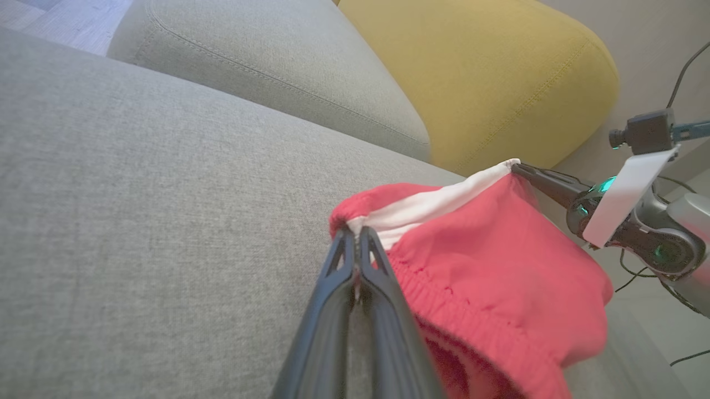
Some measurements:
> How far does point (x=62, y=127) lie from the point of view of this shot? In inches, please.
4.4
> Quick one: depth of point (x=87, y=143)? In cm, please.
11.4
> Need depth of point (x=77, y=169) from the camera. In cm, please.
10.4
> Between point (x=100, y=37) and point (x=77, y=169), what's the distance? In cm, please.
103.0
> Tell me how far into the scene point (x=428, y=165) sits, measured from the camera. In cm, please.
34.9
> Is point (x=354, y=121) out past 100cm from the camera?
Nope.
